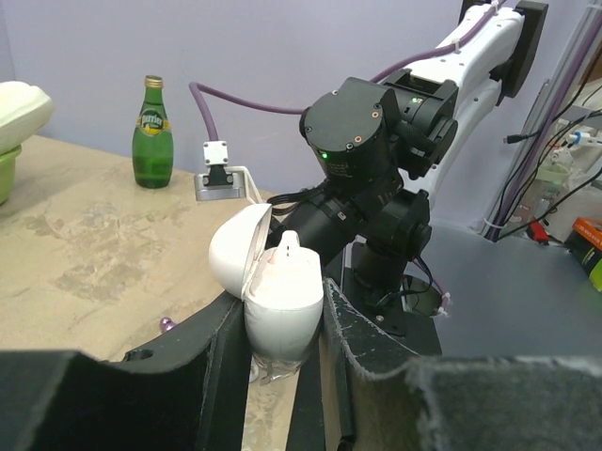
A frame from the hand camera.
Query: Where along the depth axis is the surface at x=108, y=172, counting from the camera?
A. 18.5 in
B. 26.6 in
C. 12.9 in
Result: B.
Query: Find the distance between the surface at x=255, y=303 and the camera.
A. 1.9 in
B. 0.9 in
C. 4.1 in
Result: C.
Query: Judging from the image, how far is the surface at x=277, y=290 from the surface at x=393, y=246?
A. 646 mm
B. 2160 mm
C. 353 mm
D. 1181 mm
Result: C.
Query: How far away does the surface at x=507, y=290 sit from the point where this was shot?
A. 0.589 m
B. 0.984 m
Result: A.
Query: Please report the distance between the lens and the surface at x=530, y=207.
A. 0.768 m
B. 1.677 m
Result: A.
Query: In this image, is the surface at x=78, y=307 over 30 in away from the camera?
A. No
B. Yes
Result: A.
